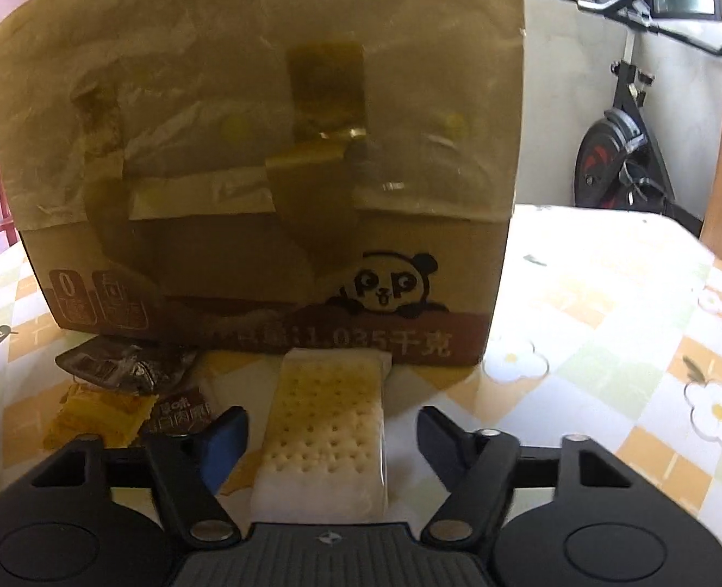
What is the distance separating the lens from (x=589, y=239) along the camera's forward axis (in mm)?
346

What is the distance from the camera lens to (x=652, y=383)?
0.18 metres

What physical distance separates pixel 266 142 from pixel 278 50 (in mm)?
39

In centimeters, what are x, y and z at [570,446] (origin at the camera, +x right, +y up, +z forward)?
(4.9, -3.4, 7.9)

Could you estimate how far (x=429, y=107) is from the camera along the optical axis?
0.14m

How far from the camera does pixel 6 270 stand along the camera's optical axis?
1.136 feet

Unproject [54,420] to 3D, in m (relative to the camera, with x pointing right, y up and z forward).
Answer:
(-0.169, -0.069, 0.169)

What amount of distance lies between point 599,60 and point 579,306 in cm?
156.7

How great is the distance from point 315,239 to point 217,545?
134 millimetres

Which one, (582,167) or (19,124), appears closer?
(19,124)

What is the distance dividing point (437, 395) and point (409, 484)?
0.173ft

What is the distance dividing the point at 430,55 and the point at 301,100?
2.05 inches

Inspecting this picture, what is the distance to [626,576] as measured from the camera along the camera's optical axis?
38mm

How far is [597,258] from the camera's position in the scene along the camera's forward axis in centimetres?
31.1

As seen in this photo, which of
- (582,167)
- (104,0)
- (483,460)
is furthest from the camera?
(582,167)

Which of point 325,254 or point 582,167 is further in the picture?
point 582,167

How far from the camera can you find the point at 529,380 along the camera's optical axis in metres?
0.20

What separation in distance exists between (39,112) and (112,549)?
22.2 cm

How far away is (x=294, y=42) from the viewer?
0.426ft

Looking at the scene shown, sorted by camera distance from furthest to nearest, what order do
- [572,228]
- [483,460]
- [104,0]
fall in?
[572,228] > [104,0] > [483,460]

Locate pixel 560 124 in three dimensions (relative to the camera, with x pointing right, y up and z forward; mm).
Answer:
(818, 684, 1402)

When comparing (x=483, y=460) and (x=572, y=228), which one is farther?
(x=572, y=228)

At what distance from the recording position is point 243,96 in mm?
143
